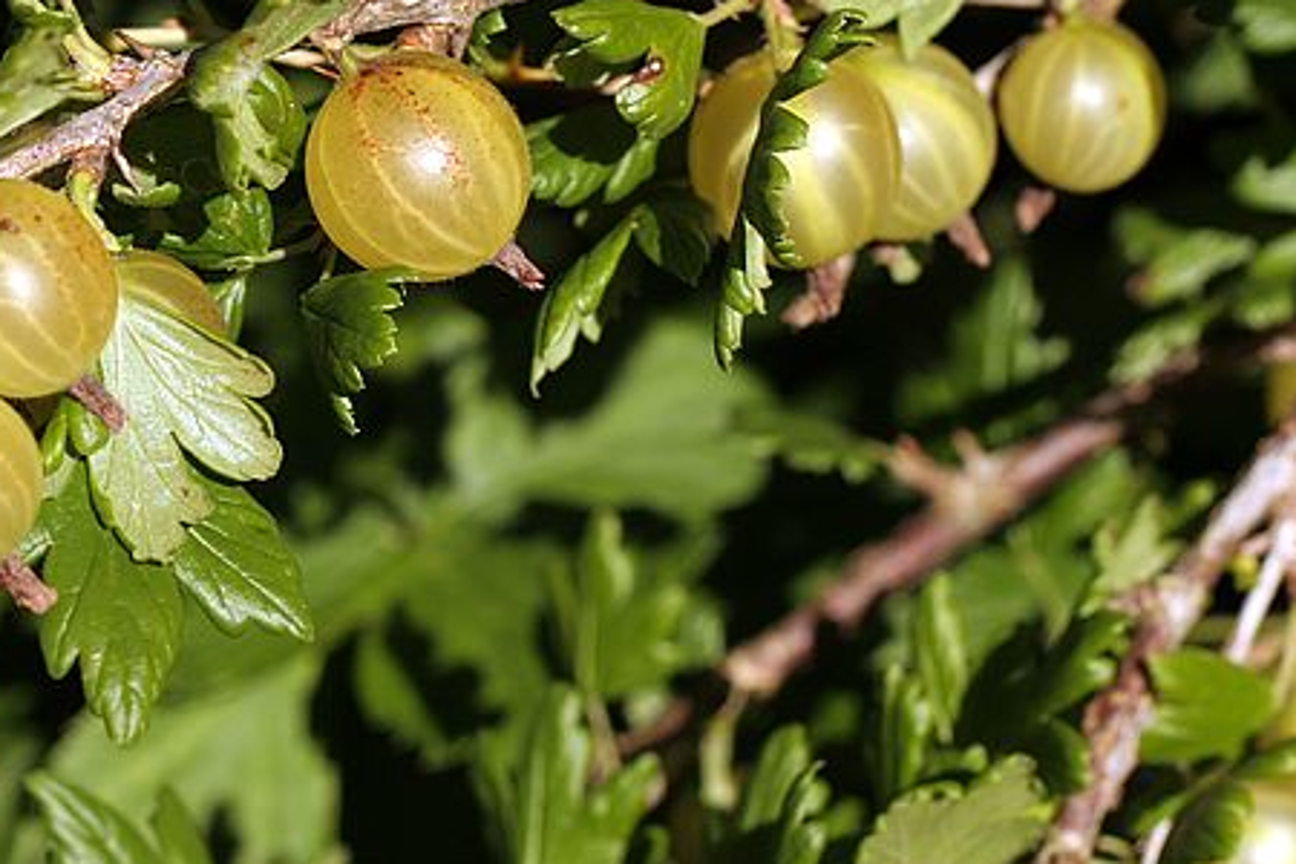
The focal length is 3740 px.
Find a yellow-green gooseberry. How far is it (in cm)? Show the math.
Pixel: (419, 165)
Edge pixels: (335, 87), (505, 246)
Apparent size = √((505 − 335)² + (246 − 87)²) = 233 px
Actual size ≈ 1.6 cm
Depth = focal length × actual size / apparent size = 3740 × 1.6 / 233 = 25.7 cm
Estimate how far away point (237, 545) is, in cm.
27.5
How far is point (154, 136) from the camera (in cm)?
27.2
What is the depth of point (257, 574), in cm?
27.4
